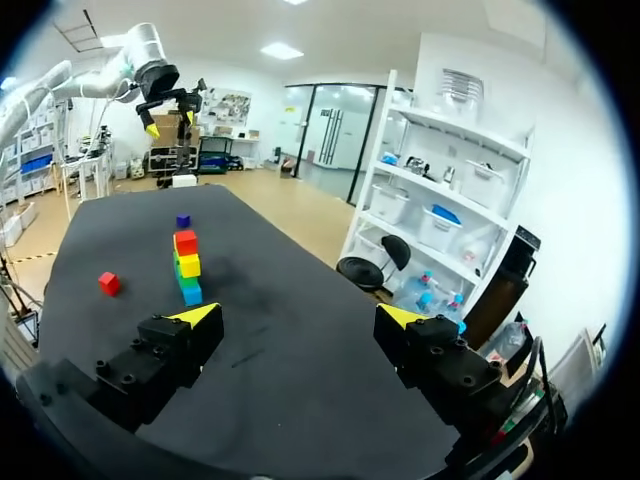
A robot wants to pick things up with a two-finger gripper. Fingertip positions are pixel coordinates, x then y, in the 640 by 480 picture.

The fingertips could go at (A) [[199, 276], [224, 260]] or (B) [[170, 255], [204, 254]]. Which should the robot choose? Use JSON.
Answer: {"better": "B", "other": "misses"}

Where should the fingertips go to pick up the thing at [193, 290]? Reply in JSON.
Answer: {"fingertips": [[171, 257], [203, 254]]}

